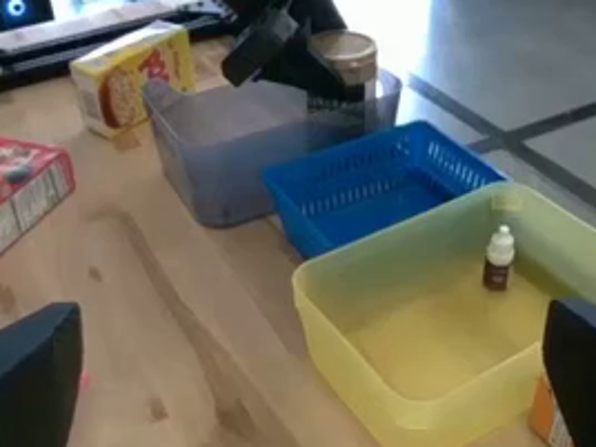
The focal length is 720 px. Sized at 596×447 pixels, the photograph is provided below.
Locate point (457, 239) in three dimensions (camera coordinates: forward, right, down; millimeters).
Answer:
(503, 108, 11)

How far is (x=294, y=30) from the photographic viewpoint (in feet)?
1.680

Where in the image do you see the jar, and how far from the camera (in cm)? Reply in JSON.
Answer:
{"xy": [339, 61], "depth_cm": 56.5}

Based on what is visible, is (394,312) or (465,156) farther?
(465,156)

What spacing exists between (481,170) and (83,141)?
385 millimetres

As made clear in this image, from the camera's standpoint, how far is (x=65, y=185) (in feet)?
2.036

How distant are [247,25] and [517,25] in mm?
2578

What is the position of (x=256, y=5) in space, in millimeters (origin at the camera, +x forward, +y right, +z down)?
(547, -32, -165)

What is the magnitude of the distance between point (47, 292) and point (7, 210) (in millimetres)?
83

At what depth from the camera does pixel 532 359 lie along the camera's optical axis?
1.258ft

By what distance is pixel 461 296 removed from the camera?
50.8 centimetres

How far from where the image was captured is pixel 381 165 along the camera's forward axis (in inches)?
23.29

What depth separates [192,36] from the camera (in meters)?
0.876

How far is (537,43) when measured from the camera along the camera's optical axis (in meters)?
2.773

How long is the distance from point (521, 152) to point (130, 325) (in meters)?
1.868

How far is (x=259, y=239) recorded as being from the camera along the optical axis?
56.8cm

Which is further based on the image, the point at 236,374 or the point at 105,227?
the point at 105,227
